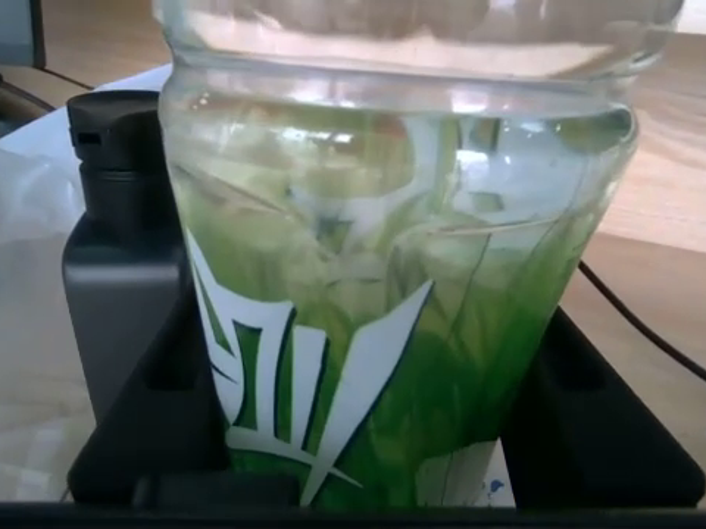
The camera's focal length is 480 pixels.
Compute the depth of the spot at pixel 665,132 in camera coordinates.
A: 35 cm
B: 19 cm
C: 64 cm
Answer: A: 35 cm
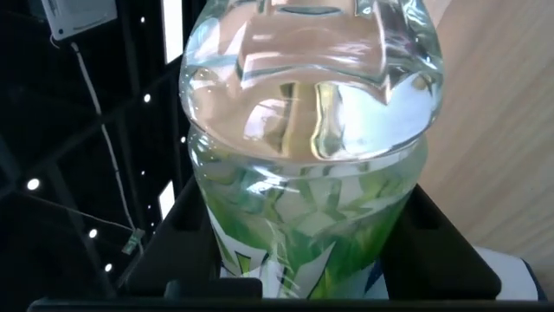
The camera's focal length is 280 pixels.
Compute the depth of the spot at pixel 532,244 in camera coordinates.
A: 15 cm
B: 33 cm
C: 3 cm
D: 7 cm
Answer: A: 15 cm
